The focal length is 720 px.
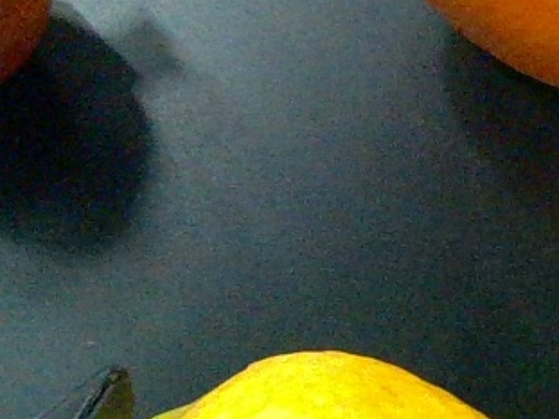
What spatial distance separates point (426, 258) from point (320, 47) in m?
0.060

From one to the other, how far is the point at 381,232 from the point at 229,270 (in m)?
0.033

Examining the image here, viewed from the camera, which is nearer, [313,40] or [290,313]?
[290,313]

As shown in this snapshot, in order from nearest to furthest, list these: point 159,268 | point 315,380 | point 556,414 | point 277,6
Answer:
point 315,380
point 556,414
point 159,268
point 277,6

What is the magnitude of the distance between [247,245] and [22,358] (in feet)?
0.161

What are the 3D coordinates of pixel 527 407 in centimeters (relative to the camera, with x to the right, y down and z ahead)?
(4.7, 3.8, 13.1)

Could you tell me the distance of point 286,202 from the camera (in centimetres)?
15.8

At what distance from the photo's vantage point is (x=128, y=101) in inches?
6.83

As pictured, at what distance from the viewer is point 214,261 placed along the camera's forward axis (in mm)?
153

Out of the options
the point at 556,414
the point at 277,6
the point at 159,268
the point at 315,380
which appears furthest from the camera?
the point at 277,6

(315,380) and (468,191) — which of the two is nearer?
(315,380)

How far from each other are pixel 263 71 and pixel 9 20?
0.055 meters

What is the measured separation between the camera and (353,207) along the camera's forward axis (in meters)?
0.155

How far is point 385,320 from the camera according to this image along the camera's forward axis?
0.468ft

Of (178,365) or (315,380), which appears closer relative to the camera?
(315,380)

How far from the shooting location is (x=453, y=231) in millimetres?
149

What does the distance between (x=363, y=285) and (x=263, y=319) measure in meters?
0.022

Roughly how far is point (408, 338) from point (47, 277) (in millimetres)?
76

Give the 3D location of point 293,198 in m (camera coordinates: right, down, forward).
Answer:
(0.003, -0.002, 0.158)

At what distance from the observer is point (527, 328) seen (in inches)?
5.43

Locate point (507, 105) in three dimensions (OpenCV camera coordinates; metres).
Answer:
(0.053, -0.024, 0.161)

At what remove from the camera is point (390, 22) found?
17.6cm

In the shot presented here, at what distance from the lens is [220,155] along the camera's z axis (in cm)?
16.5
